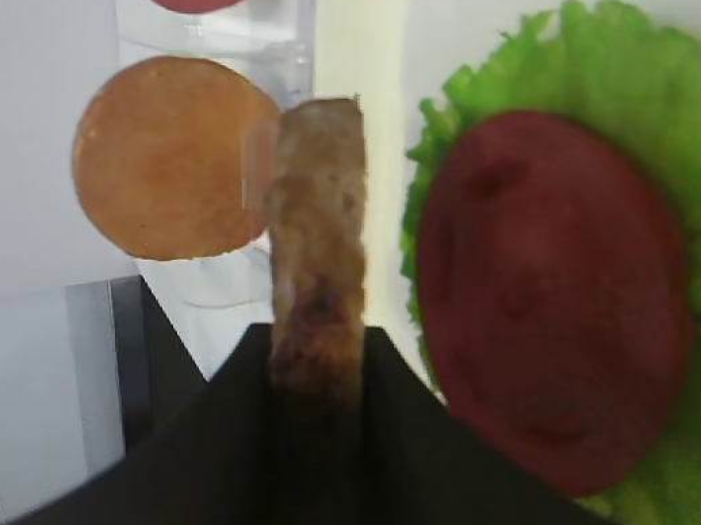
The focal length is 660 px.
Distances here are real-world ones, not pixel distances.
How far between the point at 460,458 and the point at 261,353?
3.8cm

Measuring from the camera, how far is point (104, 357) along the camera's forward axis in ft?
2.819

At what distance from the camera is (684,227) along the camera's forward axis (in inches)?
4.66

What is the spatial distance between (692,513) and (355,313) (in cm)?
7.7

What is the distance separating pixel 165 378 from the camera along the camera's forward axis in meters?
0.729

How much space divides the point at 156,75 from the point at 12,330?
733mm

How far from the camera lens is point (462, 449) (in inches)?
3.08

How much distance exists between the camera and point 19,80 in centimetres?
65.9

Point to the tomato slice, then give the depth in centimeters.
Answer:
[552, 298], 13.7 centimeters

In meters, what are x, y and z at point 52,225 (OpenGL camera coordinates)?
(-0.328, 0.041, -0.716)

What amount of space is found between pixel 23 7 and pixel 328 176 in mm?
678

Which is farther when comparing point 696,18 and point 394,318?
point 394,318

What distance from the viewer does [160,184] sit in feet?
0.945

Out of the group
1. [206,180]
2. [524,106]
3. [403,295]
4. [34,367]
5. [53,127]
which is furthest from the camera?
[34,367]

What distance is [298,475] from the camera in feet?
0.320

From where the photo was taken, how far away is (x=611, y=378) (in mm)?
128

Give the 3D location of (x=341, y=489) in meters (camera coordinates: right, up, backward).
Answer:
(-0.001, -0.033, -0.098)

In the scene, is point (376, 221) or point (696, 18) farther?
point (376, 221)

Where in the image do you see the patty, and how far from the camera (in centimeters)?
(317,217), 9.4 centimeters
